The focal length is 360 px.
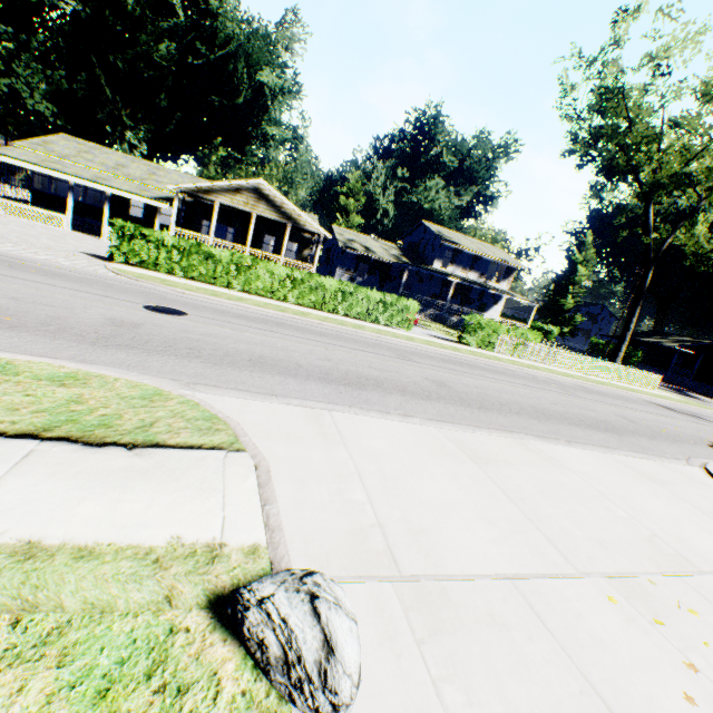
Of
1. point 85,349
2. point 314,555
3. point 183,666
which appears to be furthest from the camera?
point 85,349

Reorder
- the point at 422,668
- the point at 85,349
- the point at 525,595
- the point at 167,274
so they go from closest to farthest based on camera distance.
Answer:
the point at 422,668 → the point at 525,595 → the point at 85,349 → the point at 167,274

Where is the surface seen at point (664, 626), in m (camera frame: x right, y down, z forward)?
(2.90, 2.54, 3.35)

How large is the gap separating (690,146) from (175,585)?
3185 centimetres

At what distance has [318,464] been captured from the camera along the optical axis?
14.2 ft

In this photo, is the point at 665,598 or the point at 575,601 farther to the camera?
the point at 665,598

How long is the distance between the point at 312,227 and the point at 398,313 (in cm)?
1159

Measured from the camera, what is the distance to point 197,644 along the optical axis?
7.06ft

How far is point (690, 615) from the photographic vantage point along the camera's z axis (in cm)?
360

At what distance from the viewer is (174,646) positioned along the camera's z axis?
211 centimetres

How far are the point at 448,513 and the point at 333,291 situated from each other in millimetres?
15199

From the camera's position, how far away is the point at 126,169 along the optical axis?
27.2m

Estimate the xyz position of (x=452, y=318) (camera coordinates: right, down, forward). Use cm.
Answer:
(940, -375, 3478)

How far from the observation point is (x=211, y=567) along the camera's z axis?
2.57 metres

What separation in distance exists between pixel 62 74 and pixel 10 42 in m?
4.53

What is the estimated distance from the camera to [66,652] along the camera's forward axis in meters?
1.94

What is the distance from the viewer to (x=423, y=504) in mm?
4156

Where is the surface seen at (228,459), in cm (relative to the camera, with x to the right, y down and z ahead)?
(-138, 111, 386)

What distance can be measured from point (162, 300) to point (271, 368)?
591 centimetres

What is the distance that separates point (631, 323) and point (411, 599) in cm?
3072

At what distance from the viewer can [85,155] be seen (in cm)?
2656

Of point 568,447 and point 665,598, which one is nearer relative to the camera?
point 665,598

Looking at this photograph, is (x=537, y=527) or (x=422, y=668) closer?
(x=422, y=668)
